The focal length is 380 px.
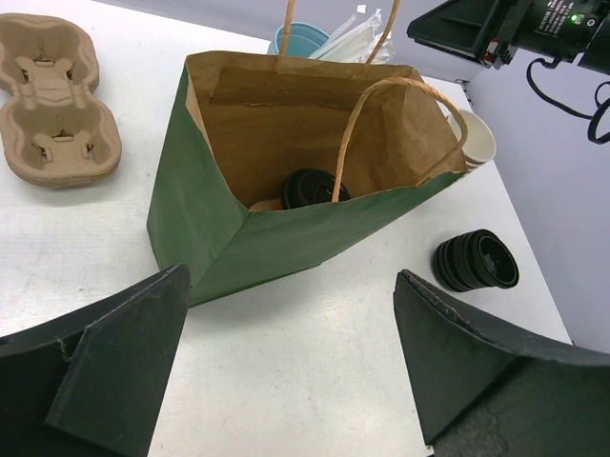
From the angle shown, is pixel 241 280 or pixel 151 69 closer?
pixel 241 280

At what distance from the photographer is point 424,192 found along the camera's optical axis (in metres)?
0.306

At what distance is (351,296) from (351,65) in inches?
12.96

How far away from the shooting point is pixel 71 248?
404mm

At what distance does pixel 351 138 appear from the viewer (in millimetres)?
413

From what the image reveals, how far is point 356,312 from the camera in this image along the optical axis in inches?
20.89

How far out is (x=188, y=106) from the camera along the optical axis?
0.727ft

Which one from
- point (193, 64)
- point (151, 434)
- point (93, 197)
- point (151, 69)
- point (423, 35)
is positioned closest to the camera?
point (151, 434)

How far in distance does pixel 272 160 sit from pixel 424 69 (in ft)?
2.097

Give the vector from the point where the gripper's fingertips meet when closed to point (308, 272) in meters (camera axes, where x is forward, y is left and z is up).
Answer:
(0.372, -0.012, -0.038)

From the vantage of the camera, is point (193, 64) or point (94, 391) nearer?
point (94, 391)

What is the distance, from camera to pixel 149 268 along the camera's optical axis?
1.417 feet

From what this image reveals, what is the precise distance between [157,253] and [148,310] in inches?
12.69

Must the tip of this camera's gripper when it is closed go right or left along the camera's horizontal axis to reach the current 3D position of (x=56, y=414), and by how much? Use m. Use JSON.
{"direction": "left", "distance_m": 0.042}

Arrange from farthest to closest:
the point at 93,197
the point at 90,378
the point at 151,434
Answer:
1. the point at 93,197
2. the point at 151,434
3. the point at 90,378

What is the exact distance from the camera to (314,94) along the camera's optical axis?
322 millimetres

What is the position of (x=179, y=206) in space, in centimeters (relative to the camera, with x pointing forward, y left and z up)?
(30.2, 9.9, 2.2)

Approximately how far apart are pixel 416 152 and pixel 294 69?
0.469 ft

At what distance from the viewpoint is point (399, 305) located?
0.455 feet

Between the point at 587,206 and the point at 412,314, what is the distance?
80.6 centimetres

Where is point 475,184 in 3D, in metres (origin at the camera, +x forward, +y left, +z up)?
(0.776, -0.358, 0.101)

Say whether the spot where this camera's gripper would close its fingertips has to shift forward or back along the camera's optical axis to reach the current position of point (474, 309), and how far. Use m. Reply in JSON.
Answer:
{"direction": "back", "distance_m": 0.050}

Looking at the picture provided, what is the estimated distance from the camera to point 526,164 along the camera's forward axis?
832 millimetres

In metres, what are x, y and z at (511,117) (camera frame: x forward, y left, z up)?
(0.862, -0.484, 0.268)

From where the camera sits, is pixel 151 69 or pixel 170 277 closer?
pixel 170 277

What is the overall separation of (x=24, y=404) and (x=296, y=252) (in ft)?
0.939

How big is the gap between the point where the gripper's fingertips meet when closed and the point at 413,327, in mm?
51
